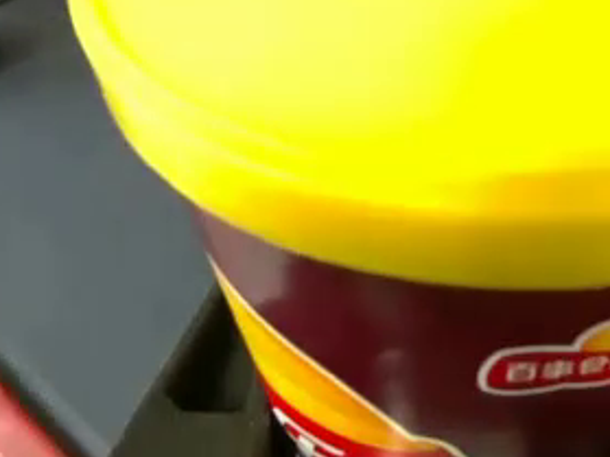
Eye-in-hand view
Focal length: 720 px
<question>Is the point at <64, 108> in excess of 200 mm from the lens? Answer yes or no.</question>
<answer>Yes.</answer>
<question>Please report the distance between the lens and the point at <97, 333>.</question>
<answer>322 mm.</answer>
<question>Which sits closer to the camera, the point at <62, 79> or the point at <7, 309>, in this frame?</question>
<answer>The point at <7, 309>.</answer>
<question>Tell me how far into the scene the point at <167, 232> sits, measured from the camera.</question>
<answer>355 mm.</answer>
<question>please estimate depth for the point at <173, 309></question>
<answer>326 mm.</answer>
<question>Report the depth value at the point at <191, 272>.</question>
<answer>339 mm.</answer>
